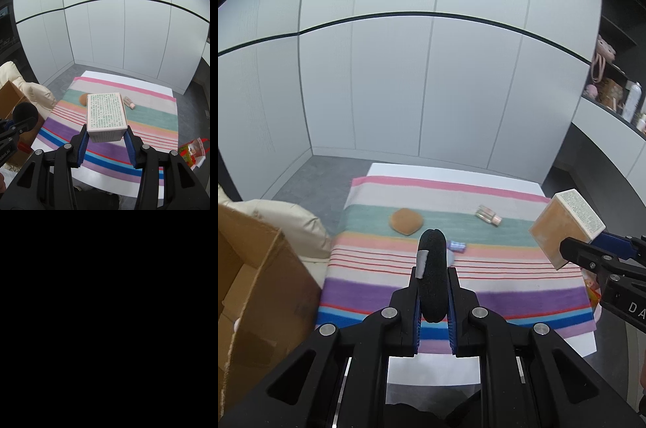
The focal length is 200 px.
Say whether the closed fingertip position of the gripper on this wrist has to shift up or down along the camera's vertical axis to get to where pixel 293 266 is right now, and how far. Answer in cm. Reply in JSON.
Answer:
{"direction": "down", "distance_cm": 2.7}

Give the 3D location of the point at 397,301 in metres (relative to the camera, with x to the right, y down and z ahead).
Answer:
(-0.015, 0.039, 0.082)

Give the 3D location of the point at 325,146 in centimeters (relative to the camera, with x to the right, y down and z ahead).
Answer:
(-82.7, -52.8, 135.4)

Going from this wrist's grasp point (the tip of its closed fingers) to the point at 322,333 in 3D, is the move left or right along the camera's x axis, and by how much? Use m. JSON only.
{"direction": "left", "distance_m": 0.039}

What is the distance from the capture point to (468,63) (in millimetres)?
850

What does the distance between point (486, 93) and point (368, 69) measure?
698 mm

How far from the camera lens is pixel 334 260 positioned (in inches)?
13.63

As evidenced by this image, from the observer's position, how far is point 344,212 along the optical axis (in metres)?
0.448

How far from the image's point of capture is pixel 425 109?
3.573 ft

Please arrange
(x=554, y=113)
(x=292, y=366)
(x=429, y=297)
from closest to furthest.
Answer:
(x=292, y=366) < (x=429, y=297) < (x=554, y=113)

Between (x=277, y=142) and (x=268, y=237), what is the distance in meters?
1.200

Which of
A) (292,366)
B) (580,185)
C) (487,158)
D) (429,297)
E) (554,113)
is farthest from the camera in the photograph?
(580,185)

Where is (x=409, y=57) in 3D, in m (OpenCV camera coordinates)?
(-0.123, -0.863, 0.861)

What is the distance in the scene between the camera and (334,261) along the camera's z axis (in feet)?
1.132

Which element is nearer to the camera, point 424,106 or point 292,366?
point 292,366

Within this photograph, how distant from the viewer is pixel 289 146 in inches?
43.54

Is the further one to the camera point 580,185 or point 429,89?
point 580,185

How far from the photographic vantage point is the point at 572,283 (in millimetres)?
360

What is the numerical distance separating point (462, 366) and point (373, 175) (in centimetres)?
49.9

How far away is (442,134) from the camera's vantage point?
1189 mm

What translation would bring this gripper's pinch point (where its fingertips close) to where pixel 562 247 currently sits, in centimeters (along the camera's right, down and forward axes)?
(11.0, -1.3, 1.2)

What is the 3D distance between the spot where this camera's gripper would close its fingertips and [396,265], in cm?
24.4

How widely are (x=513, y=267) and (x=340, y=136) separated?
4.566 feet

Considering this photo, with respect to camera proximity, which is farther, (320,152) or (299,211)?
(320,152)

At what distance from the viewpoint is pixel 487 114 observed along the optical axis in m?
1.050

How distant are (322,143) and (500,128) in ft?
4.190

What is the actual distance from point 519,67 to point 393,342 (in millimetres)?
1219
